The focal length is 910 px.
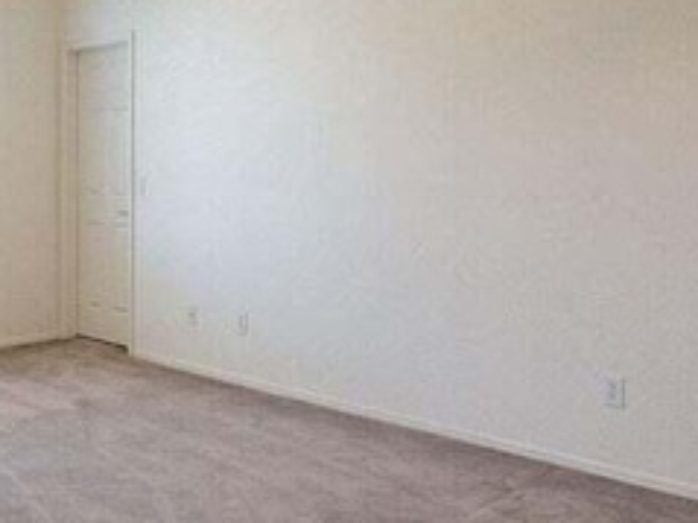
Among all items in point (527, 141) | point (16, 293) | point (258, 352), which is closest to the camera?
point (527, 141)

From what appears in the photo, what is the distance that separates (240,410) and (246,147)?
1.50 m

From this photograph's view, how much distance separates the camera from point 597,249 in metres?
3.86

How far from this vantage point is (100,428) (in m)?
4.41

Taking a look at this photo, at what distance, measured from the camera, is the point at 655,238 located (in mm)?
3702

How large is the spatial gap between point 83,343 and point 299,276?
2169 millimetres

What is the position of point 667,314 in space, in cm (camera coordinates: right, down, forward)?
(122, 19, 370)

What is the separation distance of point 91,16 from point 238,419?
314 cm

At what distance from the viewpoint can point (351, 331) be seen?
4.78 meters

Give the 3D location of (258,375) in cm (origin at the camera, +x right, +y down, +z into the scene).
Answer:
(-54, 64, 528)

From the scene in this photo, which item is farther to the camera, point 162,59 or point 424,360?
point 162,59

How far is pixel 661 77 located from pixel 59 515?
283 centimetres

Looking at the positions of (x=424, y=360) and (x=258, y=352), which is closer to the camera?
(x=424, y=360)

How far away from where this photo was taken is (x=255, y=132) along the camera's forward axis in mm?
5178

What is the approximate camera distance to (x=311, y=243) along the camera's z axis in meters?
4.94

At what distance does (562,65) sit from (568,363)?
126 cm

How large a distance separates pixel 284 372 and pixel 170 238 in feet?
4.11

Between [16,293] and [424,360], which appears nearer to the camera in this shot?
[424,360]

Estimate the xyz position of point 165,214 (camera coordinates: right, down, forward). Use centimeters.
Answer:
(-120, -31, 578)

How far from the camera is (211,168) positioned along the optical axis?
5.47 meters

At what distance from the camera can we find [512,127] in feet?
13.3

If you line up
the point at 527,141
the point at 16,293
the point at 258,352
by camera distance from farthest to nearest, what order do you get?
the point at 16,293 → the point at 258,352 → the point at 527,141

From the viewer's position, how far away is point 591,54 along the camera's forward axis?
12.5ft
